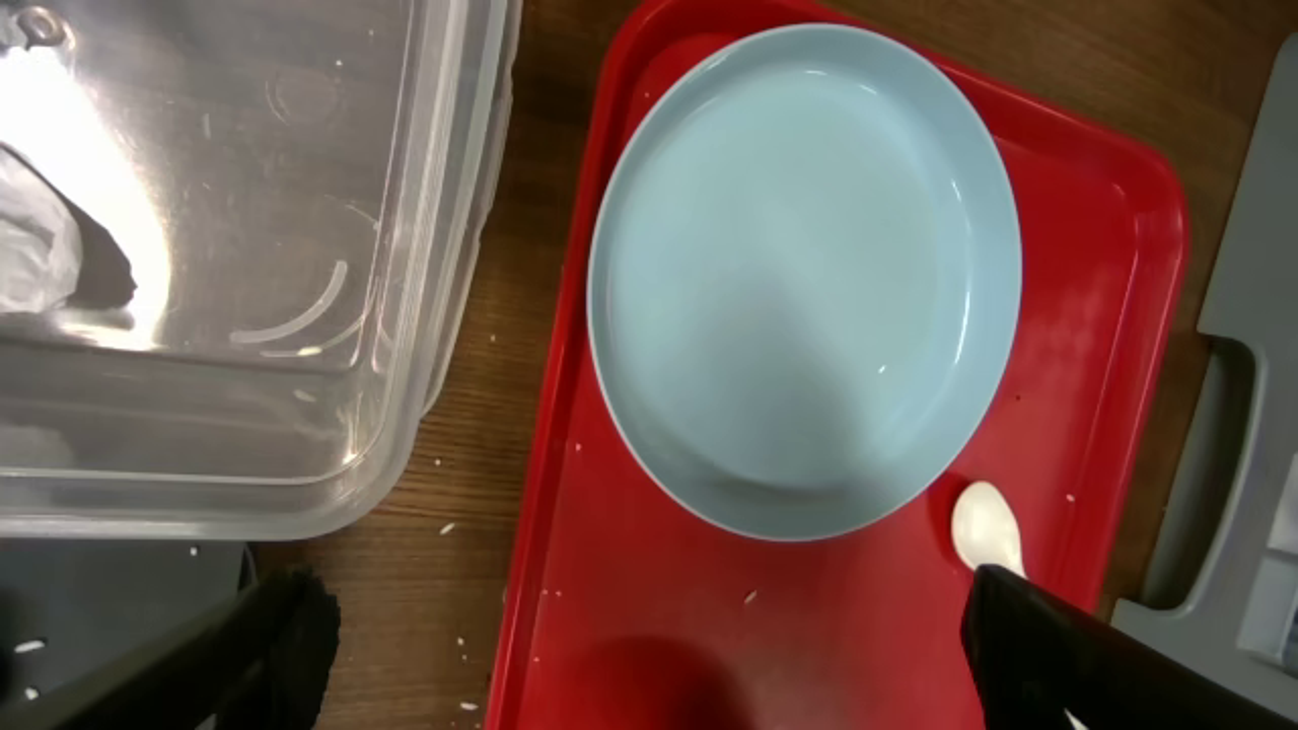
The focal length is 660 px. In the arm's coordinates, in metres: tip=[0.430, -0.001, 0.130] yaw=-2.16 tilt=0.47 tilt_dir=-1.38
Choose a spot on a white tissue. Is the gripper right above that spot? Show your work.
White tissue: pixel (37, 226)
Where the gripper would land: (508, 414)
Error right in the picture ≈ -0.122 m
Error up in the picture ≈ 0.059 m
Picture right, in the arm's axes = (cos(yaw), sin(yaw)) = (cos(-2.16), sin(-2.16)) = (-0.556, -0.831)
Picture up, in the arm's axes = (-sin(yaw), cos(yaw)) = (0.831, -0.556)
Move = error right · picture right + error up · picture up = -0.122 · (-0.556, -0.831) + 0.059 · (0.831, -0.556) = (0.117, 0.069) m
Goal = tip + move = (0.430, -0.001) + (0.117, 0.069) = (0.547, 0.068) m
Distance to move = √(0.117² + 0.069²) = 0.136 m
Lined up (within 0.02 m)? 0.136 ≥ 0.02, so no
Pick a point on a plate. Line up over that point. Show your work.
Plate: pixel (804, 284)
Where the gripper would land: (508, 414)
Error right in the picture ≈ 0.113 m
Error up in the picture ≈ 0.044 m
Picture right, in the arm's axes = (cos(yaw), sin(yaw)) = (cos(-2.16), sin(-2.16)) = (-0.556, -0.831)
Picture up, in the arm's axes = (-sin(yaw), cos(yaw)) = (0.831, -0.556)
Move = error right · picture right + error up · picture up = 0.113 · (-0.556, -0.831) + 0.044 · (0.831, -0.556) = (-0.026, -0.118) m
Goal = tip + move = (0.430, -0.001) + (-0.026, -0.118) = (0.404, -0.119) m
Distance to move = √((-0.026)² + (-0.118)²) = 0.121 m
Lined up before the move (within 0.02 m)? 0.121 ≥ 0.02, so no
